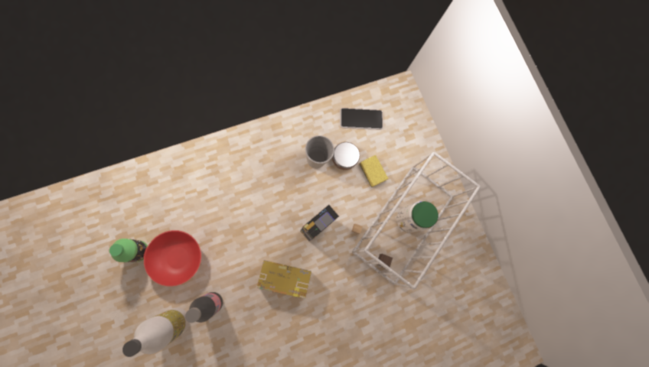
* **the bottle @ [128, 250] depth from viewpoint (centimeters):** 91.7
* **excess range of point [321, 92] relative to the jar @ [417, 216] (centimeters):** 98.6
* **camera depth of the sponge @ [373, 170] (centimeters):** 112.6
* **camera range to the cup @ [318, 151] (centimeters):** 113.4
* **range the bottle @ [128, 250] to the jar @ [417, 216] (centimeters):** 76.4
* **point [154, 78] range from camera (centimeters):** 188.8
